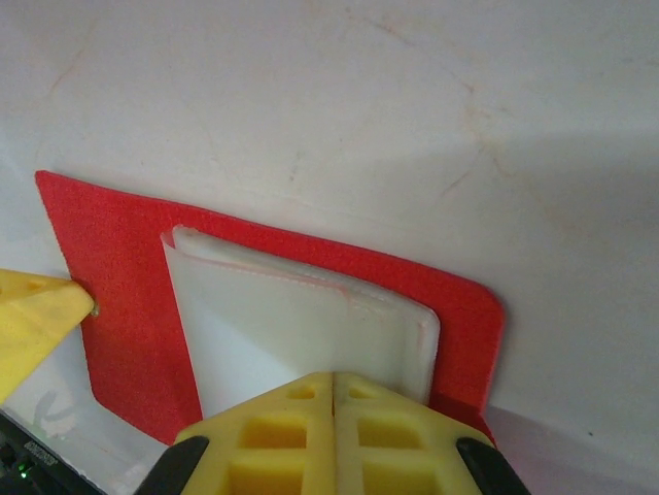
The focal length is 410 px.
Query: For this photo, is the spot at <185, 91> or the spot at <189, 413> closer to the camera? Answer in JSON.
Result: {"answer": "spot at <185, 91>"}
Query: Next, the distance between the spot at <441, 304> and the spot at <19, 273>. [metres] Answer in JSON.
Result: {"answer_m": 0.157}
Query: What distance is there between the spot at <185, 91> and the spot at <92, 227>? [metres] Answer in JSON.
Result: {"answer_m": 0.071}
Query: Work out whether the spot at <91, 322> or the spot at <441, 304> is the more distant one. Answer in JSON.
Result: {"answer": "spot at <91, 322>"}
